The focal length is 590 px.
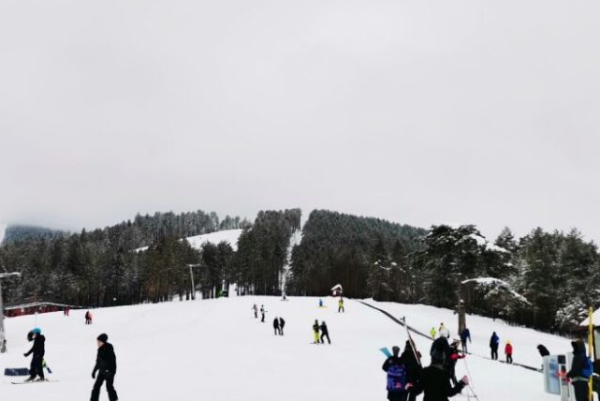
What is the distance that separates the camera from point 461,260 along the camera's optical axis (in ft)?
154

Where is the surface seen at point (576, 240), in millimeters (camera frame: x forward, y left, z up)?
(77369, -36611, -5275)

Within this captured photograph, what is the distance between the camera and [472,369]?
28037mm

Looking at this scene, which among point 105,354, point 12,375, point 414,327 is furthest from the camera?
point 414,327

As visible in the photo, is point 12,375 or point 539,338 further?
point 539,338

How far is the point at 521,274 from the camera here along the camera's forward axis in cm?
7645

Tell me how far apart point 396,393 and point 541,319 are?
242 ft

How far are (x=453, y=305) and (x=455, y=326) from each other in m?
5.77

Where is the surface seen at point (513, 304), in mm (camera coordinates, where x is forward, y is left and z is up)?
(48707, -17821, -8699)

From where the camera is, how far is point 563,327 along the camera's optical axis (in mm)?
69744

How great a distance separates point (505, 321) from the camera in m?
67.1

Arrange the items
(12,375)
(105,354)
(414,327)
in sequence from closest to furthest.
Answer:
1. (105,354)
2. (12,375)
3. (414,327)

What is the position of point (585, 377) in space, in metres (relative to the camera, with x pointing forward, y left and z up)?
(14.75, -7.22, -4.45)

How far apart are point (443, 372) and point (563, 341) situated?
175 ft

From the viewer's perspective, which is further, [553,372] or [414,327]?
[414,327]

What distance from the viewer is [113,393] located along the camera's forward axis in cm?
1344

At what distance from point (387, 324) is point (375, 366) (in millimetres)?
22958

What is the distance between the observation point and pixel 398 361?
1010 cm

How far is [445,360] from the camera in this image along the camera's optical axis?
344 inches

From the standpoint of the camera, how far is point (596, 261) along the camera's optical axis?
7255cm

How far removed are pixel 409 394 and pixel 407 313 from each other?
51.8 metres

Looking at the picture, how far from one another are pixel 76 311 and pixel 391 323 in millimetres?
47474

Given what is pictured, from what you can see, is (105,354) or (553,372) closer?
(105,354)
